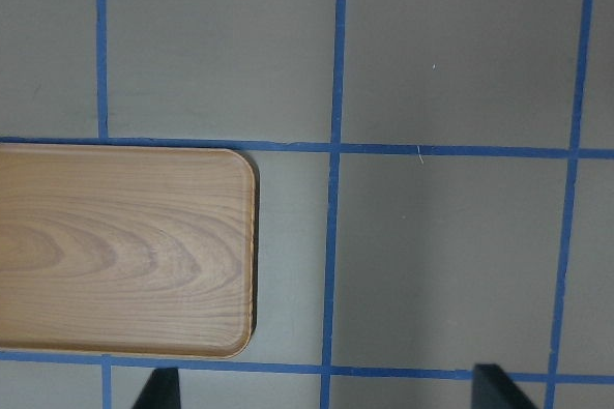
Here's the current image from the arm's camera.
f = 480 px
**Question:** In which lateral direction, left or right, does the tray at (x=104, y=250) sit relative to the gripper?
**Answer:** Left

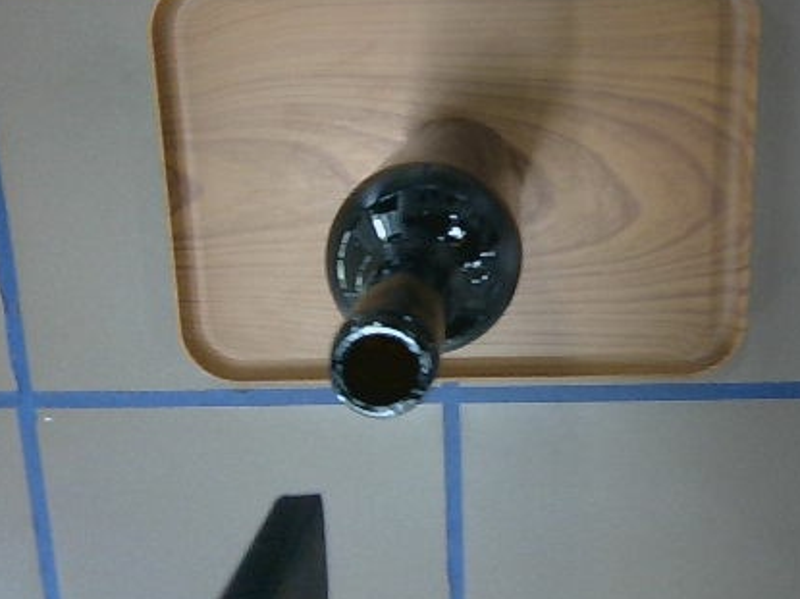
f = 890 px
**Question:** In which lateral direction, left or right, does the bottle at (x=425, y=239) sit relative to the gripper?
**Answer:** Left

